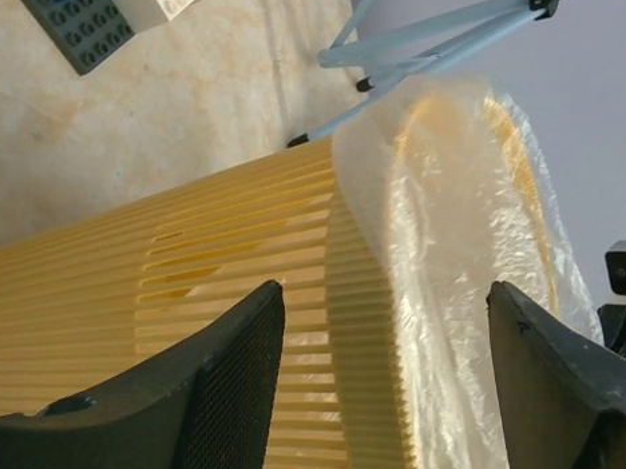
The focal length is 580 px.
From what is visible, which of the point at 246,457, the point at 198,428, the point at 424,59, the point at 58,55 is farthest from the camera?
the point at 424,59

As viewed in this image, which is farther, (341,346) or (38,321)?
(38,321)

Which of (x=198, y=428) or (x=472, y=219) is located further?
(x=472, y=219)

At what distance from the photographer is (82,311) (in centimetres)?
24.5

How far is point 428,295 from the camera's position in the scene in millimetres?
176

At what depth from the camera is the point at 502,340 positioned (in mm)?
130

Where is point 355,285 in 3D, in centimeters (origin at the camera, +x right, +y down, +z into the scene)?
(1.3, 1.5, 17.1)

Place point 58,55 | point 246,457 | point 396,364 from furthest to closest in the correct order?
point 58,55, point 396,364, point 246,457

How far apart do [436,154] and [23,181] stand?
1.021 feet

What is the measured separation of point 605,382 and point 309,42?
717 mm

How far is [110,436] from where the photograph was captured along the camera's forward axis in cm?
6.1

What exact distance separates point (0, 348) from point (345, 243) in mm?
177

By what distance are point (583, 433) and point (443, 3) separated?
2.941ft

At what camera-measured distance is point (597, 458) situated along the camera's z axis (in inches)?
2.75

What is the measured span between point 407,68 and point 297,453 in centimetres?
64.6

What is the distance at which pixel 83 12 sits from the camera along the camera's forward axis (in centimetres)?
44.6

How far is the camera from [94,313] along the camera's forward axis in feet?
0.792

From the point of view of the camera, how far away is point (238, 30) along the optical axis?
0.622 metres

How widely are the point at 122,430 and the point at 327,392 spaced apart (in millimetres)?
121

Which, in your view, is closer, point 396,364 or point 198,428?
point 198,428

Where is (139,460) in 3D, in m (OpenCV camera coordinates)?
(-0.019, 0.025, 0.067)

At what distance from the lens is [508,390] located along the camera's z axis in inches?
4.84

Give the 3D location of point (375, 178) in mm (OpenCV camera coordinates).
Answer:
(19, -17, 173)
